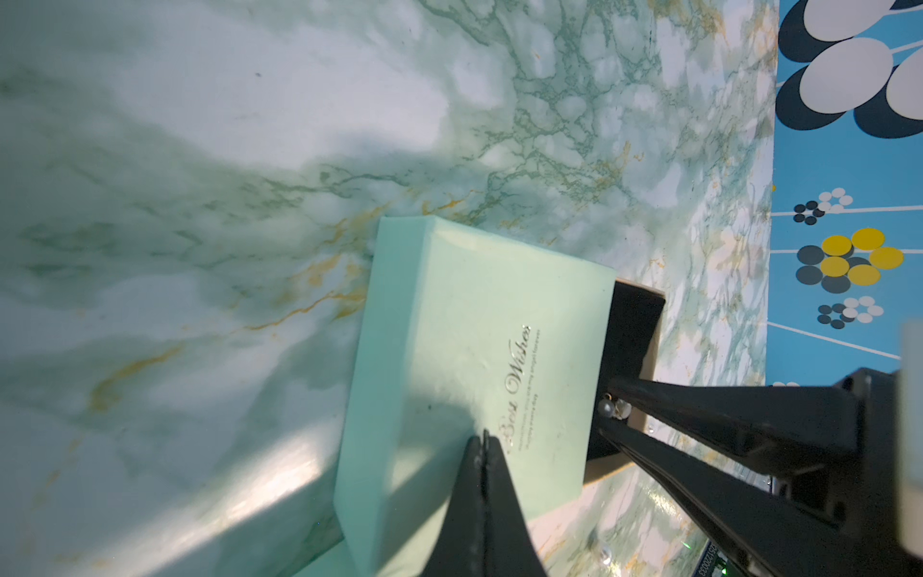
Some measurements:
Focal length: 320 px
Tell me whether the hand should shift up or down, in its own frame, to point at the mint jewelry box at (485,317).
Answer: You'd move up.
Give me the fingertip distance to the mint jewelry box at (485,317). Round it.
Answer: It's 4 centimetres.
